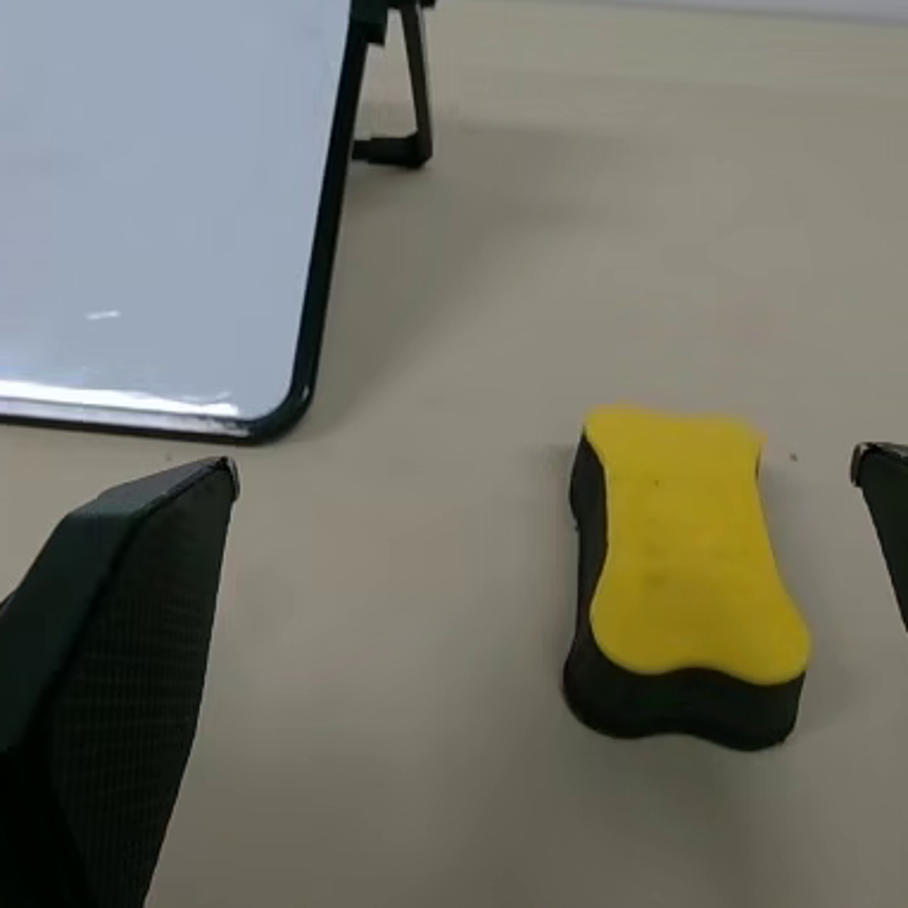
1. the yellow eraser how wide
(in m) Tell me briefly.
Something like 0.04 m.
